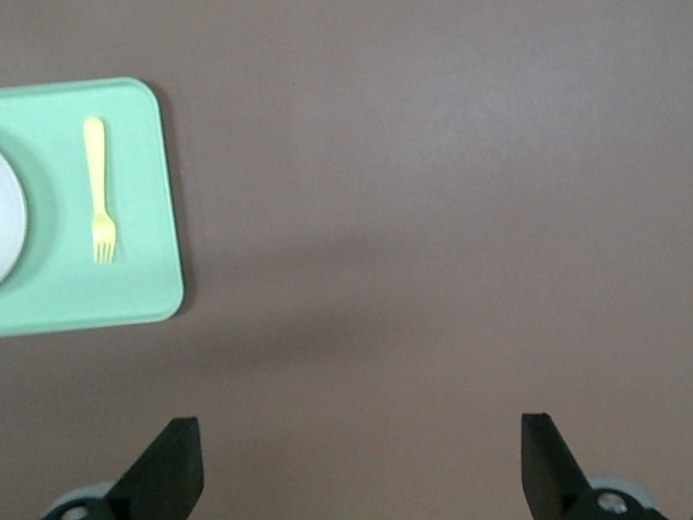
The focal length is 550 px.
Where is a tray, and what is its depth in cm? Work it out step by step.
Pixel: (54, 289)
Edges: (44, 86), (65, 330)
Size in pixels = √((65 − 44)² + (330 − 86)²) = 245 px
True size ≈ 27.0 cm
Distance from the camera = focal length × true size / size in pixels = 550 × 27.0 / 245 = 60.6 cm
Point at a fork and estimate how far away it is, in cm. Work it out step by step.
Pixel: (95, 134)
Edges: (94, 117), (106, 263)
Size in pixels = √((106 − 94)² + (263 − 117)²) = 146 px
True size ≈ 16.0 cm
Distance from the camera = focal length × true size / size in pixels = 550 × 16.0 / 146 = 60.3 cm
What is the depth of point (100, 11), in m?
0.576
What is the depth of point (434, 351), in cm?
61.5
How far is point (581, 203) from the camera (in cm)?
59.7
